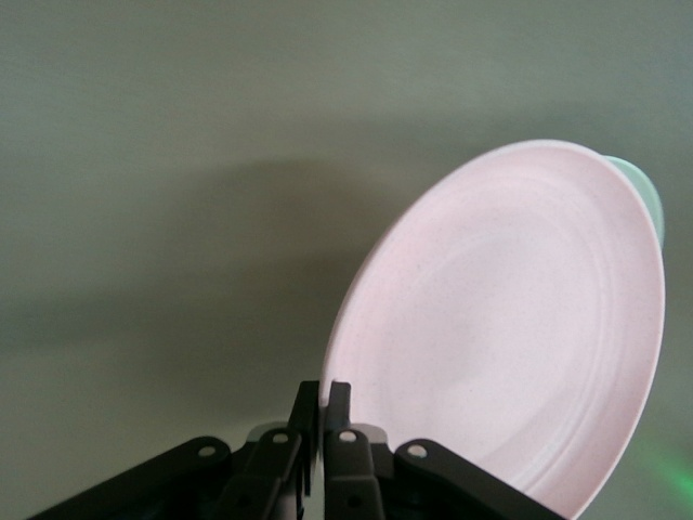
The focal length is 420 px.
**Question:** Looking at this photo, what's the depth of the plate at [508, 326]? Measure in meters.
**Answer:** roughly 0.202m

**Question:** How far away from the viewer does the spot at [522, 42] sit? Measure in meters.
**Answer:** roughly 0.315m

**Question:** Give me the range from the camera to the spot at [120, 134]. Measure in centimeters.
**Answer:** roughly 25.6cm

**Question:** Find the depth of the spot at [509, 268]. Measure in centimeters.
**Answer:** roughly 19.3cm

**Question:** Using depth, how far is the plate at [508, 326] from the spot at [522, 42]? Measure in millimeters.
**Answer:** roughly 234mm

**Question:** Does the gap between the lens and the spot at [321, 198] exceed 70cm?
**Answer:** no

